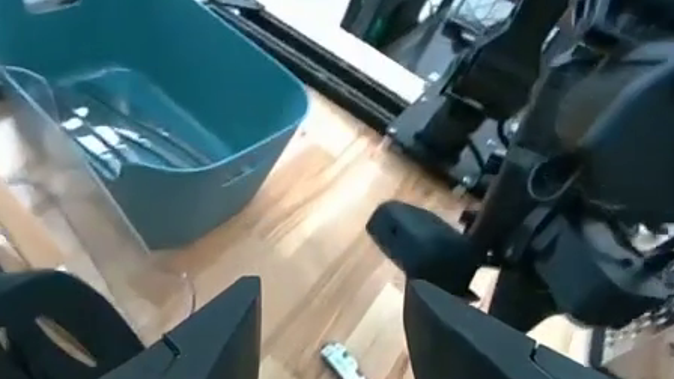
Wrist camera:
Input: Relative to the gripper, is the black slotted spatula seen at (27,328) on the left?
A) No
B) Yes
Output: B)
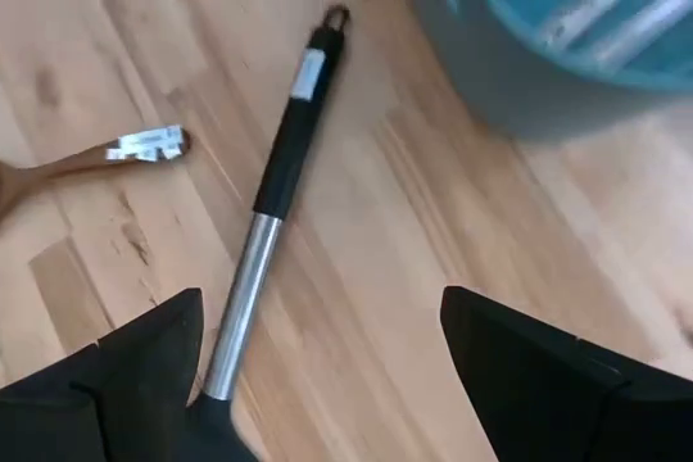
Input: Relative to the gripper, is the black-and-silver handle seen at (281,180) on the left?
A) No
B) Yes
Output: B)
